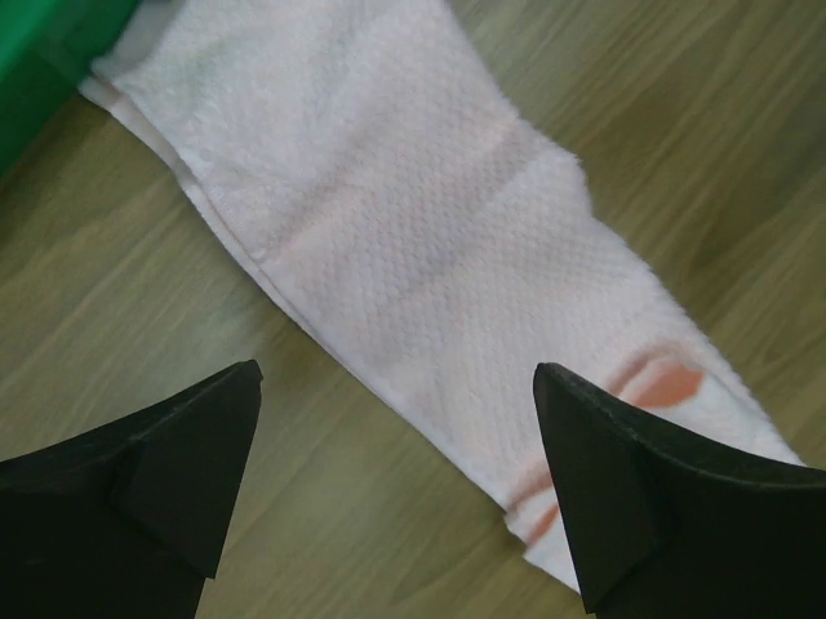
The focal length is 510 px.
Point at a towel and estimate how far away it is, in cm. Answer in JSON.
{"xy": [342, 138], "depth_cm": 20.9}
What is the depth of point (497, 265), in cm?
22.7
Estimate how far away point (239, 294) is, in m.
0.213
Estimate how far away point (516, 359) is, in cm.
23.3
